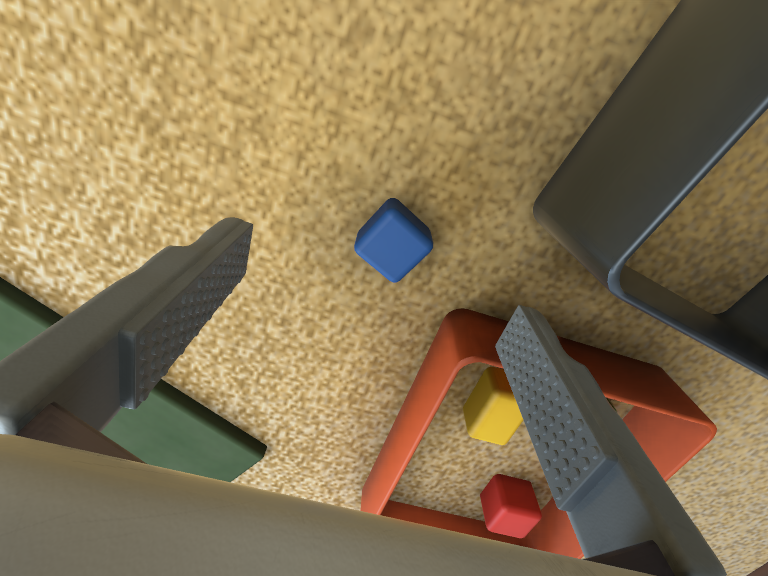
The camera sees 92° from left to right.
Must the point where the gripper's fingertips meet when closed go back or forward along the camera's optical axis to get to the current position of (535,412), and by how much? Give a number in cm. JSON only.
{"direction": "back", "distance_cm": 3.0}

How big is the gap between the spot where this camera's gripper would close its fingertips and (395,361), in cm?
8.8

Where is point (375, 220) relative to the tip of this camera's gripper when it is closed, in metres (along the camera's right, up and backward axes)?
(-0.004, 0.031, -0.020)

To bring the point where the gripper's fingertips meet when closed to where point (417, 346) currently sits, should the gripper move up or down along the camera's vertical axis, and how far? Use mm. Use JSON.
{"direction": "down", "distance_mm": 33}

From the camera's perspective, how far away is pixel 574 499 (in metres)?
0.094

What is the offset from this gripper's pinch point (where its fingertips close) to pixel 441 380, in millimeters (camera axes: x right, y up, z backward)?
(28, -44, -36)

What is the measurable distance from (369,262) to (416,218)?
0.031 meters

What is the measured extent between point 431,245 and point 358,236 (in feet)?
0.112

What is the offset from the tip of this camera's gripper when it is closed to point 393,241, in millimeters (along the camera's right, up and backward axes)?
(4, 21, -19)

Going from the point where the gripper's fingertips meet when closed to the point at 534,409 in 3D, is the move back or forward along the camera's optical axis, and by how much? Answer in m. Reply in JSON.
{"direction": "back", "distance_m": 0.029}

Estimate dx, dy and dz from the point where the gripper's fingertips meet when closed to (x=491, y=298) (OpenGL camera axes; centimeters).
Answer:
(5.8, -0.5, -5.4)

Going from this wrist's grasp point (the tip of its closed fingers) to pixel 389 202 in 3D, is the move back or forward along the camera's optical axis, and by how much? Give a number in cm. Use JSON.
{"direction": "forward", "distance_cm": 2.4}

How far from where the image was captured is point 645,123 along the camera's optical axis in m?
0.126

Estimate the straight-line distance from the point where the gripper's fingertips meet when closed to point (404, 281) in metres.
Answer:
0.052

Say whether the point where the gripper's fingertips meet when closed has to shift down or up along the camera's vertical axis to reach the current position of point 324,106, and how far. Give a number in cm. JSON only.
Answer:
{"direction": "up", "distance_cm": 7.8}

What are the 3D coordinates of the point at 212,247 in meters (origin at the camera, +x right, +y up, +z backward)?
(-0.051, 0.012, -0.111)

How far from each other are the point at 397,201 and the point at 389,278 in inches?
1.41

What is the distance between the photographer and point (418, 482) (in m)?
0.276

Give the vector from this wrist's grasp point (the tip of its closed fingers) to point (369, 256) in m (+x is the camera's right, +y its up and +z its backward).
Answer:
(-0.006, 0.015, -0.023)

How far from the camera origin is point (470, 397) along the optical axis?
9.13 inches
